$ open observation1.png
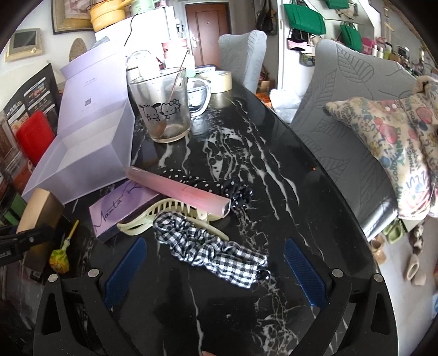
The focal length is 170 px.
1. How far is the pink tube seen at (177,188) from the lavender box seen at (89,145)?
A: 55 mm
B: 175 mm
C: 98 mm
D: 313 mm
D
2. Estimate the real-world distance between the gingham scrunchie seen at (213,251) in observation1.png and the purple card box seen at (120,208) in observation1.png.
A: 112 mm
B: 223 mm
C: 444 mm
A
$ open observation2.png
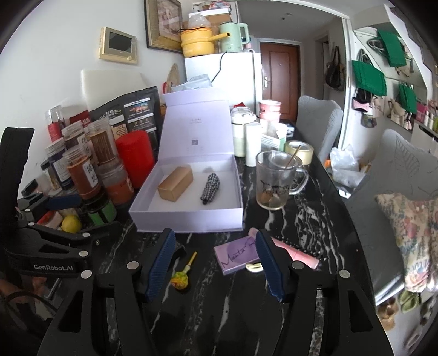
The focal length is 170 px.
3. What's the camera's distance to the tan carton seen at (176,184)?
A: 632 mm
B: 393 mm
B
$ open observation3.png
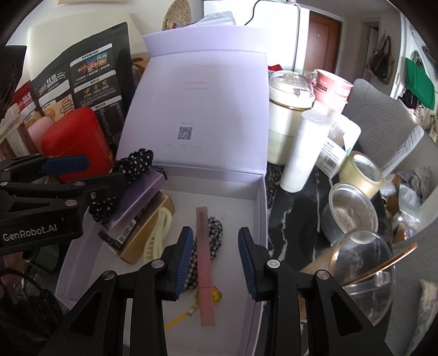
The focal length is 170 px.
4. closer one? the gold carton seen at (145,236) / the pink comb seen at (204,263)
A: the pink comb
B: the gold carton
A
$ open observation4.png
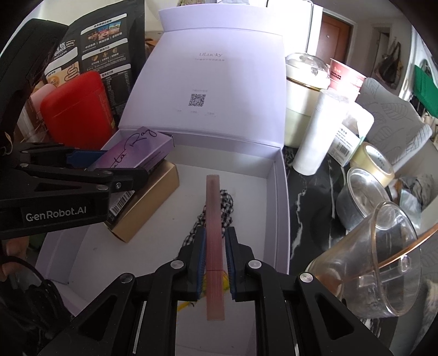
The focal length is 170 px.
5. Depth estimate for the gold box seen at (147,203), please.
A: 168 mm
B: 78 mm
A
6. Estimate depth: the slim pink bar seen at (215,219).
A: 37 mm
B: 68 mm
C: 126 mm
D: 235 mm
C
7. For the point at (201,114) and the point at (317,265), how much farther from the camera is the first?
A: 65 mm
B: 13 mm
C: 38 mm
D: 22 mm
A
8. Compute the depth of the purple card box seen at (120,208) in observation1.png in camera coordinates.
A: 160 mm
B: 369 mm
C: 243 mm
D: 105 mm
A
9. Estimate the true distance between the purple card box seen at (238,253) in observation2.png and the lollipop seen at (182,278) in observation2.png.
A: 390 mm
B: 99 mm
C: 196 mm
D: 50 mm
B
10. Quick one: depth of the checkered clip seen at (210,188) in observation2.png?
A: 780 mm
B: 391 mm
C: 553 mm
B
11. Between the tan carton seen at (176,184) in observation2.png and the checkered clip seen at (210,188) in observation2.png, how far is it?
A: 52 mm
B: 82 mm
B
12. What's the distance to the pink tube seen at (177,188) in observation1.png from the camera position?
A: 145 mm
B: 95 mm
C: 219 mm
A
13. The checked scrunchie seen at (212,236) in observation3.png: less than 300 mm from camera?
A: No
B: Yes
B
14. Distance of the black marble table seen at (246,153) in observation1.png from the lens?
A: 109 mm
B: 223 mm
B
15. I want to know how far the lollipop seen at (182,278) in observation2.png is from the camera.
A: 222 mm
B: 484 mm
A
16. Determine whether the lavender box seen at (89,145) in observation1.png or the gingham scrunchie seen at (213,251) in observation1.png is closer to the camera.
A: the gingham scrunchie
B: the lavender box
A
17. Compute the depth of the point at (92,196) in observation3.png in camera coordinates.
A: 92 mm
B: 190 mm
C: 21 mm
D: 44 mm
A
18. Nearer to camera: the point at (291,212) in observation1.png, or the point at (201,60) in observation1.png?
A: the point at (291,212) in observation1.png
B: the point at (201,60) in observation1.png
A
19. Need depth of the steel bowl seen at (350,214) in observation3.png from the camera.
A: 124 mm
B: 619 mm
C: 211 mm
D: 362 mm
C
